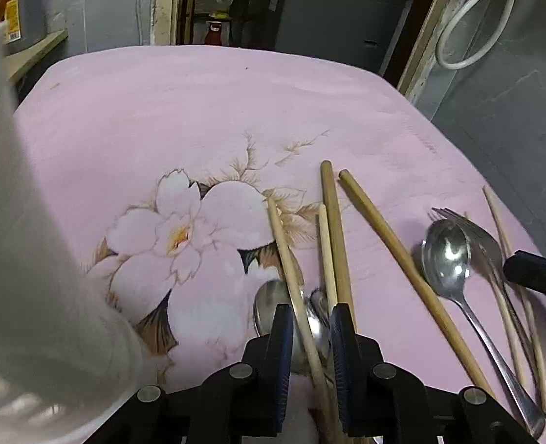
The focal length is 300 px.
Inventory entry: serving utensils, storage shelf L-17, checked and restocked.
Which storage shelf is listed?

Shelf L-17

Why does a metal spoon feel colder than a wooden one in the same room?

Metal conducts heat away from your hand faster than wood does.

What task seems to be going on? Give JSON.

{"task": "picking up or sorting chopsticks and spoons"}

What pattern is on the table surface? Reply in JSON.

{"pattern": "floral"}

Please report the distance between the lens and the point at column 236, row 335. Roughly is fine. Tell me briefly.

About 13 cm from the camera.

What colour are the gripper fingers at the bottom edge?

The gripper fingers are black.

